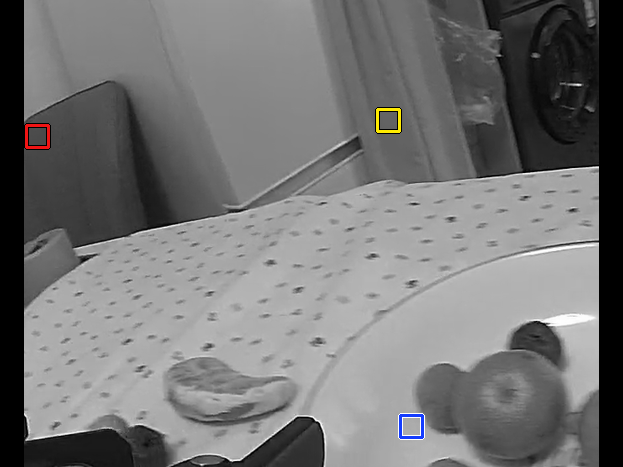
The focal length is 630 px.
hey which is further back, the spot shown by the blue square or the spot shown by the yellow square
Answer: The spot shown by the yellow square.
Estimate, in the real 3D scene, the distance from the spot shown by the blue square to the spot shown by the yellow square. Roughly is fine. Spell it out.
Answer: One hundred nine centimetres.
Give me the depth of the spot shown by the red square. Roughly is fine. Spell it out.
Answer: One hundred thirty-two centimetres.
